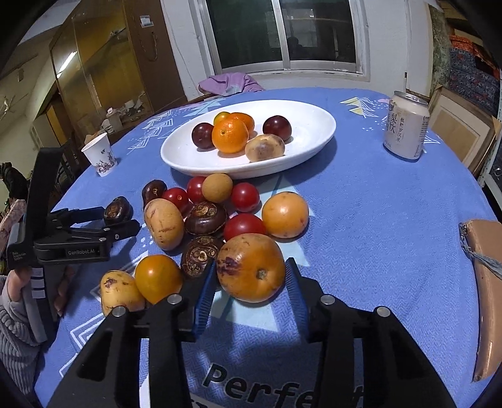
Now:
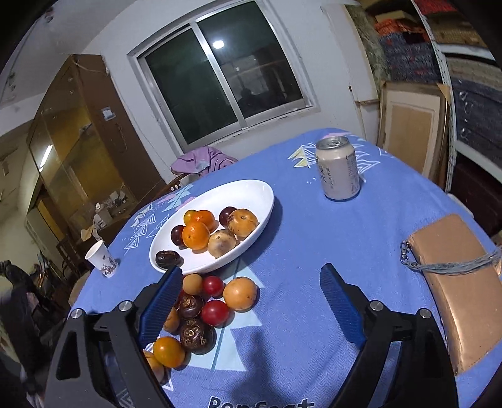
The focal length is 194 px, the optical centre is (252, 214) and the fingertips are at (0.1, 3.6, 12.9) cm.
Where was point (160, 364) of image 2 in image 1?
[141, 297]
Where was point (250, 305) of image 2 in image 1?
[297, 233]
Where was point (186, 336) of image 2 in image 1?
[194, 260]
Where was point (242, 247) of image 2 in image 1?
[290, 160]
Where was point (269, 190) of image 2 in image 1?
[328, 116]
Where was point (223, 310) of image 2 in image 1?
[258, 231]
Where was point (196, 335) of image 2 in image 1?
[209, 262]
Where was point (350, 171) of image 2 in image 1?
[421, 133]
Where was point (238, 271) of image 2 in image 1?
[280, 189]
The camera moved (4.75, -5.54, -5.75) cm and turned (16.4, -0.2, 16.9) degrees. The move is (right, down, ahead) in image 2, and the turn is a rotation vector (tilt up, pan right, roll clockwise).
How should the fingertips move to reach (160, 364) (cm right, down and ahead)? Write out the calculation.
Match in image 1: (141, 297)
Lens distortion: too large to triangulate
Depth by eye: about 14.9 cm
Right of the camera: about -10.3 cm
Down from the camera: about 16.9 cm
Offset = (right, down, depth) - fingertips = (-10.3, 16.9, 14.9) - (0.1, 3.6, 12.9) = (-10.4, 13.3, 2.0) cm
Would the fingertips close on that exact spot? no
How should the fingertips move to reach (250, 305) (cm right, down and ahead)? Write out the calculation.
Match in image 1: (297, 233)
Lens distortion: small
With the camera's turn undone = (297, 233) rotated by (-16.4, 0.2, -16.9) degrees = (313, 276)
Disparity in x = 313 - 250 = 63 px
Pixels from centre = 313 - 252 = 61 px
Depth = (focal length * move right - pixels from centre * move ahead) / disparity = (194 * 4.75 - 61 * (-5.75)) / 63 = (921.5 - (-350.75)) / 63 = 1272.25 / 63 = 20.2 cm
Right of the camera: about -0.2 cm
Down from the camera: about 10.3 cm
Offset = (right, down, depth) - fingertips = (-0.2, 10.3, 20.2) - (0.1, 3.6, 12.9) = (-0.3, 6.7, 7.3) cm
Would the fingertips close on that exact spot? no
